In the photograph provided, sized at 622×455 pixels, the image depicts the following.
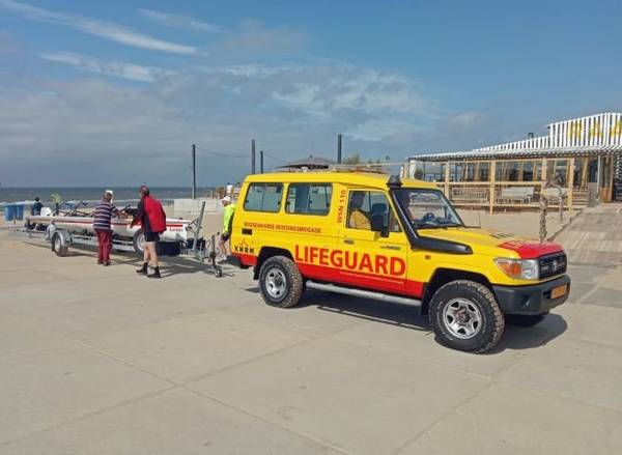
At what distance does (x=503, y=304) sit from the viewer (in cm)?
558

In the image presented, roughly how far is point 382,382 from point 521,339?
249 cm

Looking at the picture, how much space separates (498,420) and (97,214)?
967 centimetres

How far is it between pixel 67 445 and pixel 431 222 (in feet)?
15.7

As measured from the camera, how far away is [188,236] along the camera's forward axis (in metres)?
11.5

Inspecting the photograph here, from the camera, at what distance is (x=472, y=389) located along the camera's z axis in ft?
15.5

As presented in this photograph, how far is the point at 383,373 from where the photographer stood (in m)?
5.08

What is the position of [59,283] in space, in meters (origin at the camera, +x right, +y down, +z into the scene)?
(-4.54, 1.01, 9.39)

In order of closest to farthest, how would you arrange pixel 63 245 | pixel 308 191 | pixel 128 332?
pixel 128 332
pixel 308 191
pixel 63 245

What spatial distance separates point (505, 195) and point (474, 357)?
20807 millimetres

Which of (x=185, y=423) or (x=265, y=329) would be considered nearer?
(x=185, y=423)

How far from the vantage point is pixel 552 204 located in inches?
899

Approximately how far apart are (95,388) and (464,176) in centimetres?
2804

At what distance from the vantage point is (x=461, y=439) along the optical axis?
3771 millimetres

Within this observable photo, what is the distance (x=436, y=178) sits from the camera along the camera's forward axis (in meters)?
29.3

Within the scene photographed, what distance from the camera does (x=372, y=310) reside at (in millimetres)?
7734

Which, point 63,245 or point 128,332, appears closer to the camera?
point 128,332

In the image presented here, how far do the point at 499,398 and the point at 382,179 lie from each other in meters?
3.19

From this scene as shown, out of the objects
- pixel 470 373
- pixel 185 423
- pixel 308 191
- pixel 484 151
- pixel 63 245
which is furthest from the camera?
pixel 484 151

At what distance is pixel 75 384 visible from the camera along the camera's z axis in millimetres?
4613

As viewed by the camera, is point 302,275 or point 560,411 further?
point 302,275

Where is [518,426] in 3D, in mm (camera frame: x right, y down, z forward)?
(1598, 1531, 3998)

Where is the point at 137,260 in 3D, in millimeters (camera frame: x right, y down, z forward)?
(-4139, 791, 12391)
